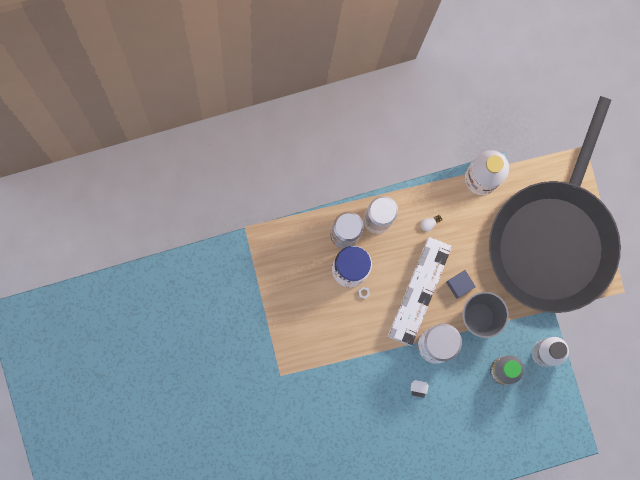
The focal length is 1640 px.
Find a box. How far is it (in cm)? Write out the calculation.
Pixel: (419, 291)
Edges: (399, 341), (440, 241)
Span in pixels = sqrt((440 - 399)^2 + (341 - 241)^2) = 108 px
Real span: about 19.5 cm
Depth = focal length * real span / span in pixels = 1640 * 19.5 / 108 = 296.1 cm
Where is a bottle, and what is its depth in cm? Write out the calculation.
Pixel: (486, 172)
Edges: (474, 160), (498, 184)
Span in pixels = sqrt((498 - 474)^2 + (184 - 160)^2) = 34 px
Real span: about 6.0 cm
Depth = focal length * real span / span in pixels = 1640 * 6.0 / 34 = 289.4 cm
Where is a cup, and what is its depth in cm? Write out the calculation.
Pixel: (485, 314)
Edges: (486, 292), (486, 337)
Span in pixels = 337 - 292 = 45 px
Real span: about 8.2 cm
Depth = focal length * real span / span in pixels = 1640 * 8.2 / 45 = 298.8 cm
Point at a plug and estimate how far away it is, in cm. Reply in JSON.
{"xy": [419, 388], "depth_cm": 295.6}
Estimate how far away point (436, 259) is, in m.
2.953
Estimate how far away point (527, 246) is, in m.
2.995
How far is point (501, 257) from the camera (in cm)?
299.1
